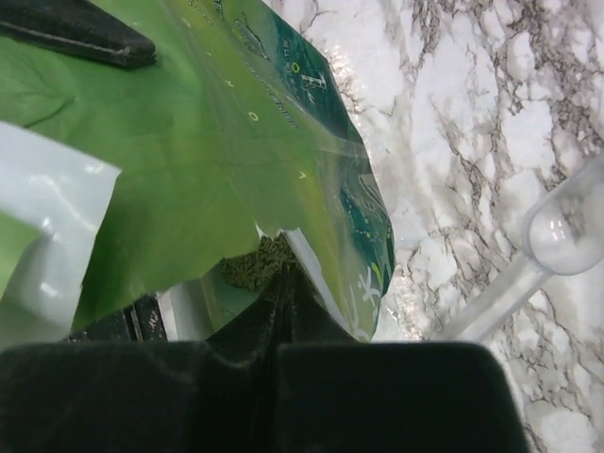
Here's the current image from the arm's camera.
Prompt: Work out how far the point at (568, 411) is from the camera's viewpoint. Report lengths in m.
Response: about 0.317 metres

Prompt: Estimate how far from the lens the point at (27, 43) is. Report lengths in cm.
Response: about 7.3 centimetres

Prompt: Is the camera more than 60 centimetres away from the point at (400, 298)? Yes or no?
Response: no

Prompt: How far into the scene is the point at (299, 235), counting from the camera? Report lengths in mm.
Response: about 111 millimetres

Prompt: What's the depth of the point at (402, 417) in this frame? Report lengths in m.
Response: about 0.030 metres

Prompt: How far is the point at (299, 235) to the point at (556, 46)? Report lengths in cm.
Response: about 32.7 centimetres

